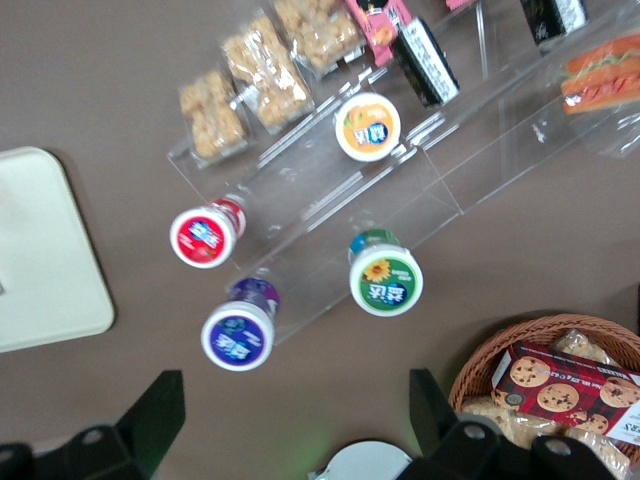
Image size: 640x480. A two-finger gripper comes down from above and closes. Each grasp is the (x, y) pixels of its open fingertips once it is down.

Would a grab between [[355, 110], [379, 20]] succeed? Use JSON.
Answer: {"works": false, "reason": "finger_hits_object"}

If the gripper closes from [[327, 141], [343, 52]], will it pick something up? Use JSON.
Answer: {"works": false, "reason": "slips"}

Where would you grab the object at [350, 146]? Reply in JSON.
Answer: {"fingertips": [[349, 88], [377, 169]]}

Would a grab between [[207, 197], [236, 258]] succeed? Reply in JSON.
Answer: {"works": true}

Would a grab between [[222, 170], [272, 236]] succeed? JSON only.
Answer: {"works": false, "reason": "misses"}

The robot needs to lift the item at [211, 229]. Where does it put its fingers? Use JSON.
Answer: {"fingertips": [[185, 200], [236, 263]]}

